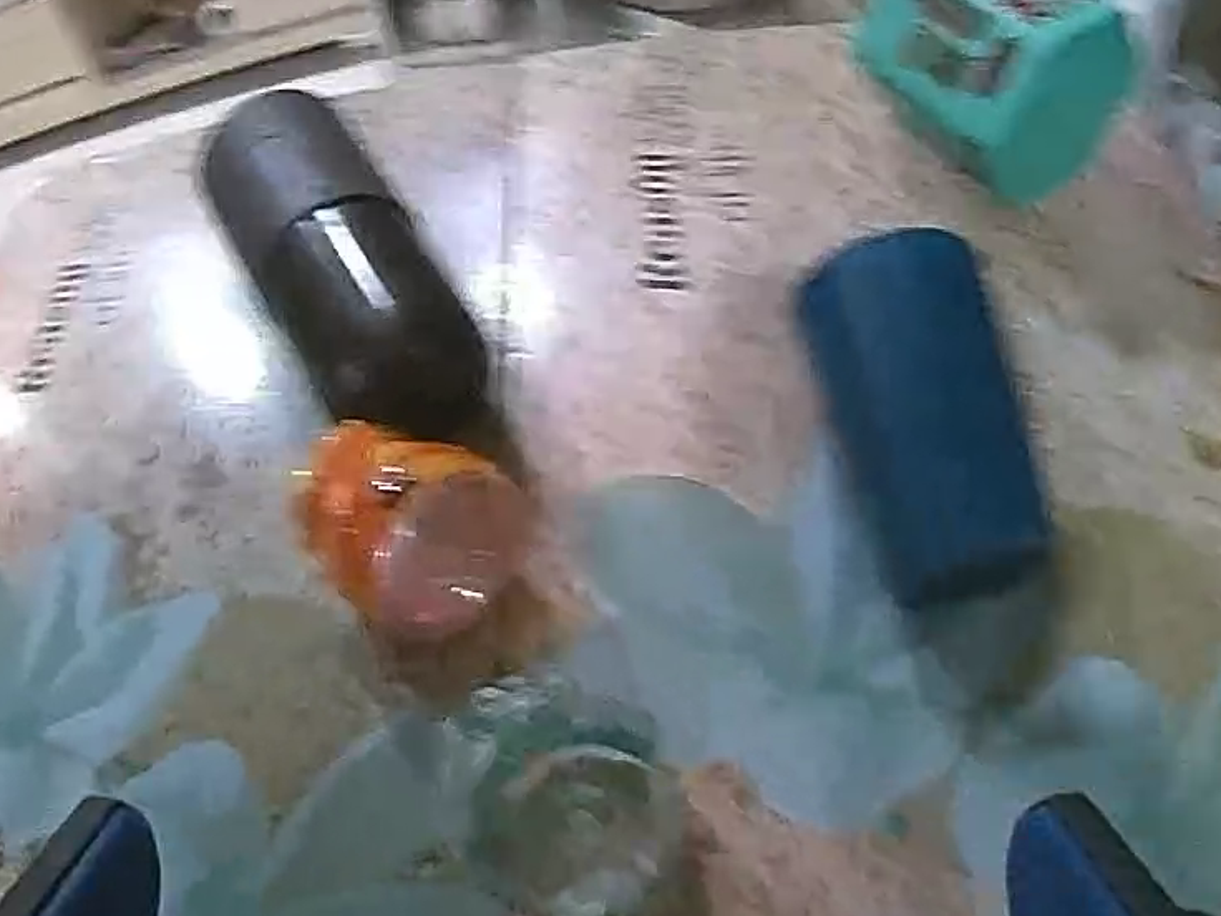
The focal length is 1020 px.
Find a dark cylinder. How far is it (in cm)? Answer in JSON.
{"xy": [332, 251], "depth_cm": 37.4}
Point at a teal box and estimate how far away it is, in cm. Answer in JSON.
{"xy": [1006, 57], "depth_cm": 35.8}
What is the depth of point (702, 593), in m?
0.362
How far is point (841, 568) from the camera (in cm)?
35.9
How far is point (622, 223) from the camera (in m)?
0.455
